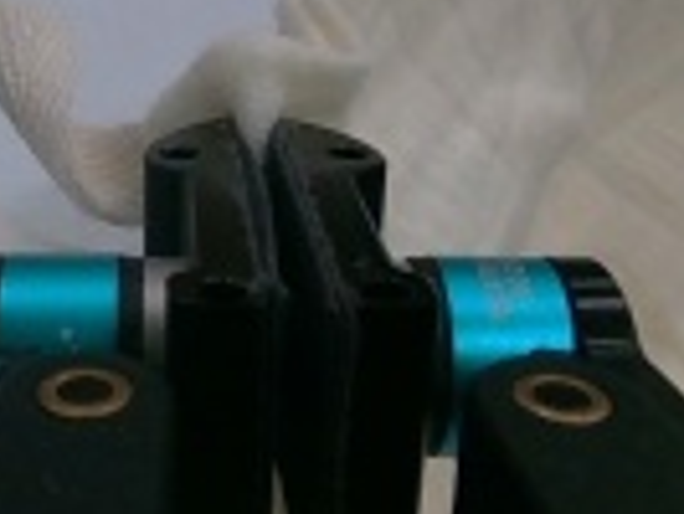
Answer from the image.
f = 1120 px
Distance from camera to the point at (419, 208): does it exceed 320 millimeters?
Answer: no
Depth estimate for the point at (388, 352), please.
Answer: 80 millimeters
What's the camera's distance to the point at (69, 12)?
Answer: 223 millimeters
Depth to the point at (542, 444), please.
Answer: 71 millimeters
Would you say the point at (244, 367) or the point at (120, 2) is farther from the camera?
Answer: the point at (120, 2)
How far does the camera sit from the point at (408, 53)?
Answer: 192 millimeters
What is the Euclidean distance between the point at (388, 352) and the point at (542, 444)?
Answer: 13 millimeters
